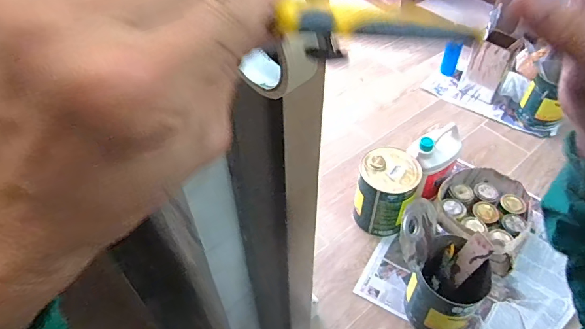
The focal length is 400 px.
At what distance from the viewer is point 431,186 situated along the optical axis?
110.9 cm

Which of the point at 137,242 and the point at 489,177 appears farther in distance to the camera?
the point at 489,177

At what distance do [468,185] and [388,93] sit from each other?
0.544 meters

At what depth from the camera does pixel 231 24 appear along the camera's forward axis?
0.420 feet

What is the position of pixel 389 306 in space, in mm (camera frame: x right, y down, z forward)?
(251, 364, 985)

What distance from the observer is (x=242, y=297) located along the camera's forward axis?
616 mm

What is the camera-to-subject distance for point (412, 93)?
5.197ft

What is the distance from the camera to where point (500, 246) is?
38.54 inches

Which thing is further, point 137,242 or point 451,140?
point 451,140

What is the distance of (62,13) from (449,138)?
1129mm

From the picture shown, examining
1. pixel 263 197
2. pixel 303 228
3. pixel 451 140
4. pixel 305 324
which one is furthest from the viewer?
pixel 451 140

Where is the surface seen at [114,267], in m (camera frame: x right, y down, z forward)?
(-0.403, 0.236, 0.956)

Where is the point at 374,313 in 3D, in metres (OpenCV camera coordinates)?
(0.212, 0.378, 0.978)

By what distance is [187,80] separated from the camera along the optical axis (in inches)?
4.67

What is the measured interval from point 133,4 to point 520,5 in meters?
0.172

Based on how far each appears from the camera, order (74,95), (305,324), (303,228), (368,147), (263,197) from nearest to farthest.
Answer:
(74,95), (263,197), (303,228), (305,324), (368,147)

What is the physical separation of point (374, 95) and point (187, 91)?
1473 mm

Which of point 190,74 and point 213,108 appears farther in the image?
point 213,108

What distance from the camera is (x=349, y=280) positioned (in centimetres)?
102.6

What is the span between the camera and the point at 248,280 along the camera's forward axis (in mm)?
600

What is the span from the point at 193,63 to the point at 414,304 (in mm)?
910

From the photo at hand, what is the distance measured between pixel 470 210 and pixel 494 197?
0.084 meters

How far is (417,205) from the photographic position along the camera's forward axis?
81.9 cm
